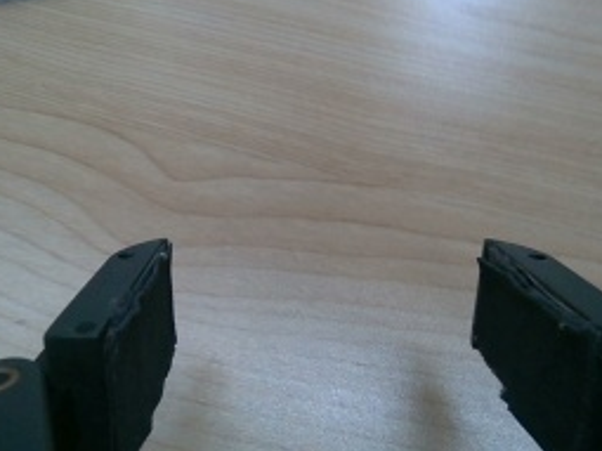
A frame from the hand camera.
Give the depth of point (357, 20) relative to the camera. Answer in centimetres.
around 19.3 centimetres
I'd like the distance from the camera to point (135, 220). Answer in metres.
around 0.144 metres
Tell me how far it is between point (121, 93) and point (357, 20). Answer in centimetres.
around 9.0 centimetres
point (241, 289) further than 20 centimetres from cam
no
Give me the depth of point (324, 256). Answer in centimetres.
around 14.0 centimetres
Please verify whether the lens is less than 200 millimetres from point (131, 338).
yes
